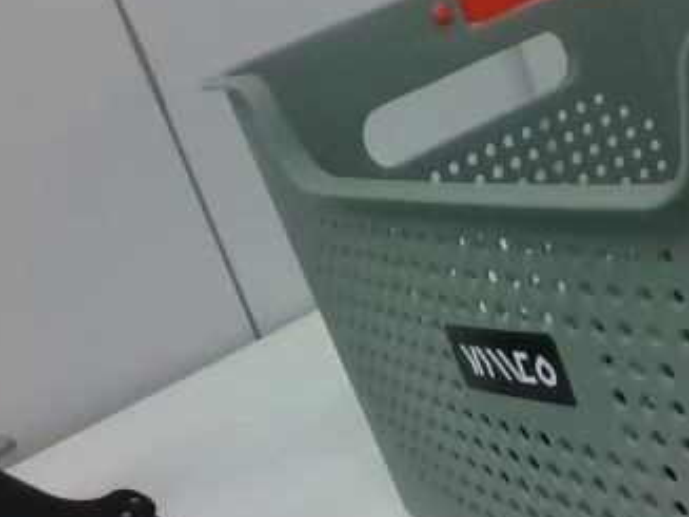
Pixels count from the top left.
[request] Which is farther away in this picture, the point at (x=152, y=271) or the point at (x=403, y=494)?
[reply] The point at (x=152, y=271).
[request] Report the depth value at the point at (x=186, y=279). Answer in centimeters.
[reply] 82.1 cm.
[request] Which lies at the greater depth: the point at (x=365, y=3) or the point at (x=681, y=444)?
[reply] The point at (x=365, y=3).
[request] Is the point at (x=3, y=60) less than 120 cm from the camera? Reply YES or NO.
[reply] YES.
[request] So is the point at (x=485, y=24) further from the camera than 30 cm, would you say? Reply YES or NO.
[reply] YES.
